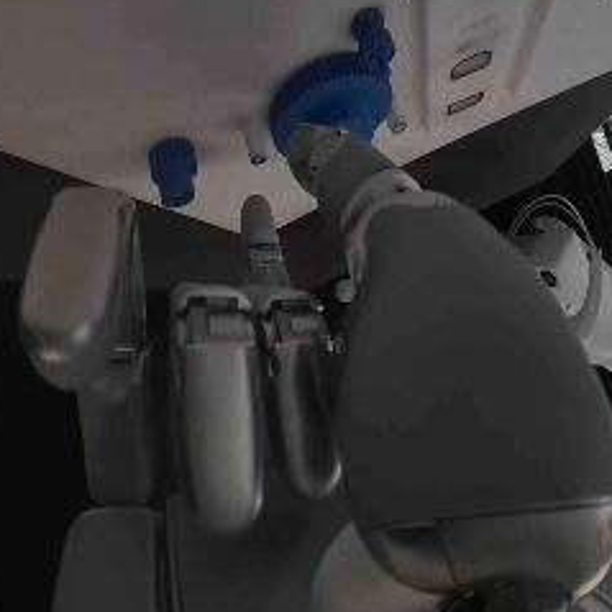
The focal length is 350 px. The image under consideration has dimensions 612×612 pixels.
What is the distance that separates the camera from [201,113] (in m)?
0.13

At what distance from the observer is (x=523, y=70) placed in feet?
0.51

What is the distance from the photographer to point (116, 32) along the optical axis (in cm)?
8.3

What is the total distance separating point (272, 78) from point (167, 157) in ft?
0.18

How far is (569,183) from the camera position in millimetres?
1144

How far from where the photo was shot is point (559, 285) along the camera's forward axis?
10.87 inches

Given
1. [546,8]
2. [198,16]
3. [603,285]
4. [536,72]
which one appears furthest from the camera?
[603,285]

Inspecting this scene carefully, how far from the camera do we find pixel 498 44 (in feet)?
0.43

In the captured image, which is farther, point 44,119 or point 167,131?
point 167,131

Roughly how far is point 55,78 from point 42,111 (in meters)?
0.01

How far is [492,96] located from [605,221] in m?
1.46

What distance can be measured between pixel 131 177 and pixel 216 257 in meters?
0.16

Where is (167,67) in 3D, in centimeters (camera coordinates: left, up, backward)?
(5.1, 6.6, -10.5)

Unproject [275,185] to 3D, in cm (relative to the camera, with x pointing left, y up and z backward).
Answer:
(2.1, 6.3, -21.9)

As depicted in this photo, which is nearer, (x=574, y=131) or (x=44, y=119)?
(x=44, y=119)

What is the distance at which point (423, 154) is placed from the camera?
25.9cm

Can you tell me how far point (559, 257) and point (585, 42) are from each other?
0.18 m

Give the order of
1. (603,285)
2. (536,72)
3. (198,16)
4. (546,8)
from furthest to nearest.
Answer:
(603,285) → (536,72) → (546,8) → (198,16)

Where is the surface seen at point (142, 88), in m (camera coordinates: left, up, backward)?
(0.062, 0.061, -0.108)

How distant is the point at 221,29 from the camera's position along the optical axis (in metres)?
0.10

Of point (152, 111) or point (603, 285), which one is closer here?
point (152, 111)

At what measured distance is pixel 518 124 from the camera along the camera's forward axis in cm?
25.9

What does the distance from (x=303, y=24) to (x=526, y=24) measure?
0.12 metres
